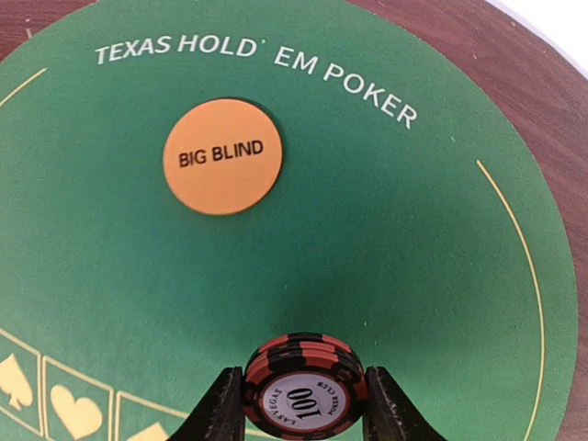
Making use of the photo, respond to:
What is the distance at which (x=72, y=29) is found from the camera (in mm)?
124

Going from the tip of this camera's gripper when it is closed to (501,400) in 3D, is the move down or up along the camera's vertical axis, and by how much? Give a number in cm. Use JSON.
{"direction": "down", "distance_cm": 4.4}

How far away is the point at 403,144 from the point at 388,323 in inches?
3.09

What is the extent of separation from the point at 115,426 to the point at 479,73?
0.26 metres

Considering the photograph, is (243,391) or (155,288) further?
(155,288)

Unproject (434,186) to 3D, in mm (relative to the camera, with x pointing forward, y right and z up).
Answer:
(131, 61, 14)

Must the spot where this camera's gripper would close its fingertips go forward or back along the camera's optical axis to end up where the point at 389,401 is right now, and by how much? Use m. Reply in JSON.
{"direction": "back", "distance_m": 0.024}

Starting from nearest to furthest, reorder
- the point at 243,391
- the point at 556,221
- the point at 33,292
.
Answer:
1. the point at 243,391
2. the point at 33,292
3. the point at 556,221

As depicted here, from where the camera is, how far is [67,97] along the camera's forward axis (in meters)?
0.12

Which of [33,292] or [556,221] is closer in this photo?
[33,292]

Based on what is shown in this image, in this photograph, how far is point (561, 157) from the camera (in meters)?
0.14

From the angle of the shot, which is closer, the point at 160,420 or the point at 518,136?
the point at 160,420

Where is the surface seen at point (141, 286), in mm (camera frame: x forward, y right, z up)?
(116, -65, -28)

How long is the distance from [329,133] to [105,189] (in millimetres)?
101

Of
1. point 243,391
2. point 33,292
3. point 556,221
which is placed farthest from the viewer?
point 556,221

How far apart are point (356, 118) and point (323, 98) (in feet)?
0.05

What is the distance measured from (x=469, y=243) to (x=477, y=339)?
0.05m

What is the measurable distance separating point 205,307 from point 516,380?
16.6 cm

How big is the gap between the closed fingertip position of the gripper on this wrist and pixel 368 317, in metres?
0.04

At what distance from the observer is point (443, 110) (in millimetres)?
135

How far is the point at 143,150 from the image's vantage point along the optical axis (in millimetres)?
122

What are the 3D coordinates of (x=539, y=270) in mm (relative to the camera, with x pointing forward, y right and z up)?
(132, 131, -28)

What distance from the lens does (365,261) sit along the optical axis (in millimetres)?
125

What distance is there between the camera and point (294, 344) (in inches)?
3.24

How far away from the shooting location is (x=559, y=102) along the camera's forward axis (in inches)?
5.84

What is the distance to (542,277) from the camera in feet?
0.43

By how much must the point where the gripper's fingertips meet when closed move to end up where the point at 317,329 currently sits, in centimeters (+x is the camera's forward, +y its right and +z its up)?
(2.9, 0.6, 1.0)
